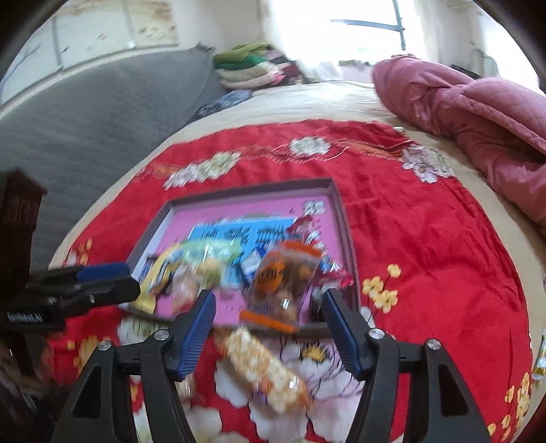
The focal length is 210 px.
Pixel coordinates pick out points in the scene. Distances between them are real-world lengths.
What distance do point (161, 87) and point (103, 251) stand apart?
102.7 cm

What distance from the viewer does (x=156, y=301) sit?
0.23m

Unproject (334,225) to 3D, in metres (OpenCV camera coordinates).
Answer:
(0.084, -0.017, 0.268)

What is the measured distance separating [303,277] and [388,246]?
5.11 inches

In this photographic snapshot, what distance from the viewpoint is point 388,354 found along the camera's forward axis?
61mm

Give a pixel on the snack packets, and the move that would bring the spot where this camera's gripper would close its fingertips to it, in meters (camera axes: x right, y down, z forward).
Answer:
(280, 279), offset (0.007, -0.004, 0.036)

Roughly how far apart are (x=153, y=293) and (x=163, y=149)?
2.441ft

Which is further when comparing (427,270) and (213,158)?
(213,158)

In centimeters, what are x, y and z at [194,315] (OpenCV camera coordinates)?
(-3.7, 3.7, 9.2)

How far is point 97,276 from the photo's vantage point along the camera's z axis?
15.3 centimetres

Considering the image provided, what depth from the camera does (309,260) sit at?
0.17m

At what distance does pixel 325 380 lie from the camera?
0.14 metres

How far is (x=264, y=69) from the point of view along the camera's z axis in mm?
1325

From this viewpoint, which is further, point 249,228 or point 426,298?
point 249,228

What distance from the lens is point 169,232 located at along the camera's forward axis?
1.095ft

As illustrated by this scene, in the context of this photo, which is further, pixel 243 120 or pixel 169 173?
pixel 243 120

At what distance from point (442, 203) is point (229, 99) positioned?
4.320 feet

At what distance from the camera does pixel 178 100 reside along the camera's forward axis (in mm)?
951

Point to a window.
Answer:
(369, 30)
